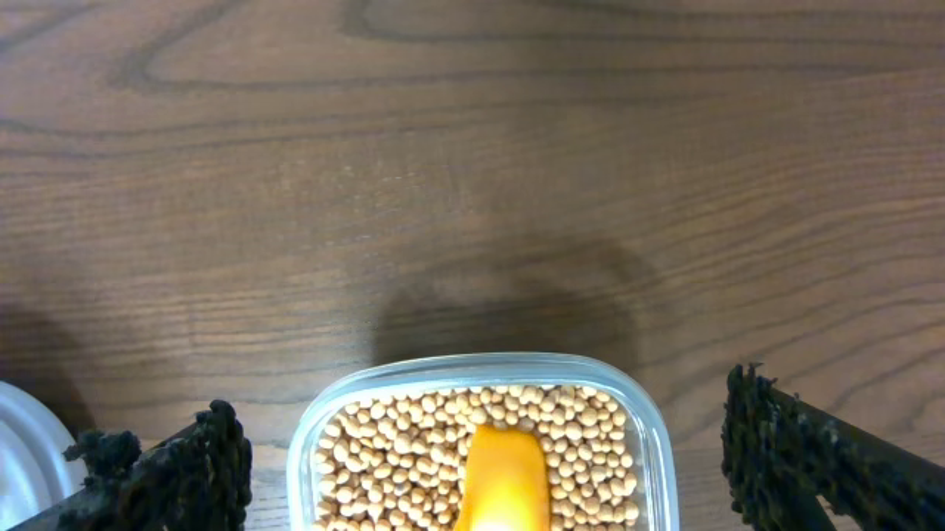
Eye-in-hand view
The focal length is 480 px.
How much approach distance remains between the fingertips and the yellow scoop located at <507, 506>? Still 5.7 cm.
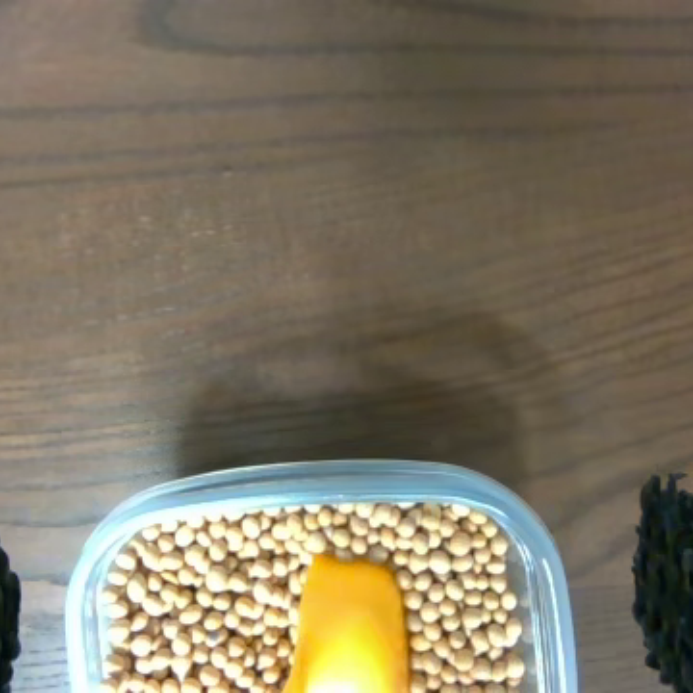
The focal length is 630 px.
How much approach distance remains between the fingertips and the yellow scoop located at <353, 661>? Still 5.7 cm.
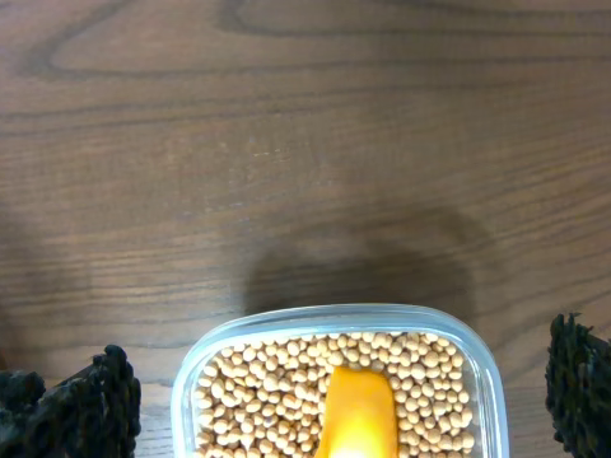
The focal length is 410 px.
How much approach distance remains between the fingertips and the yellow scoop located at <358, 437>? Still 5.7 cm.
